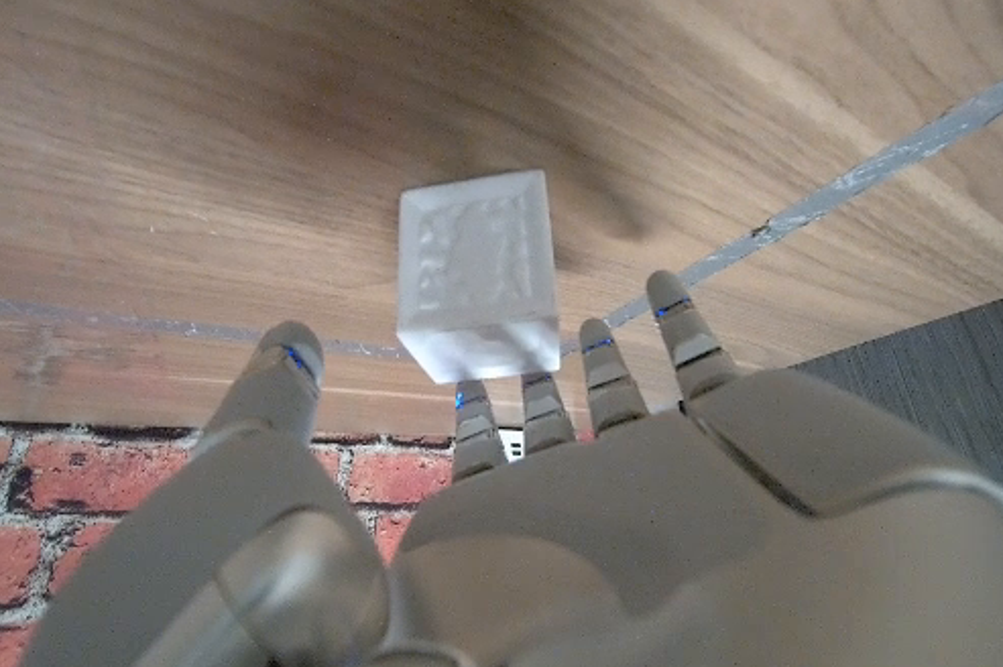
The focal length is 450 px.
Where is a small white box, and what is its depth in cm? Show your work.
Pixel: (475, 287)
Edges: (399, 284), (555, 270)
Size in the image = √((555 - 399)² + (284 - 270)²) = 157 px
Real size ≈ 5.2 cm
Distance = focal length × real size / size in the image = 450 × 5.2 / 157 = 14.9 cm
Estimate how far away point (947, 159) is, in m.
0.167
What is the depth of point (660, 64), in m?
0.126
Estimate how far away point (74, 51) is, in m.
0.114
